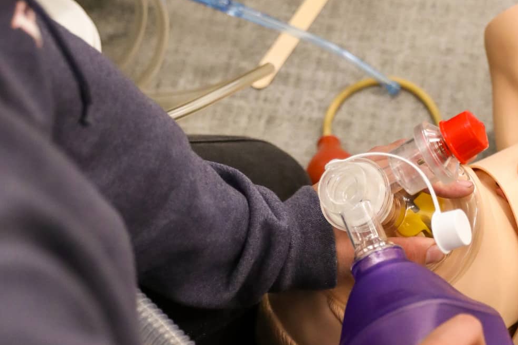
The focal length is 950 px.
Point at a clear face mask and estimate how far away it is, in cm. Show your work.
Pixel: (385, 204)
Edge pixels: (320, 183), (471, 233)
Span in the image = sqrt((471 - 320)^2 + (233 - 183)^2) = 159 px
True span: about 12.2 cm
Depth = focal length * true span / span in the image = 950 * 12.2 / 159 = 72.9 cm
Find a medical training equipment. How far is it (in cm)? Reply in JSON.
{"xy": [402, 326], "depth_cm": 62.3}
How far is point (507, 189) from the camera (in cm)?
78.9
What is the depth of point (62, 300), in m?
0.497
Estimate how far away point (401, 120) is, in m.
1.067
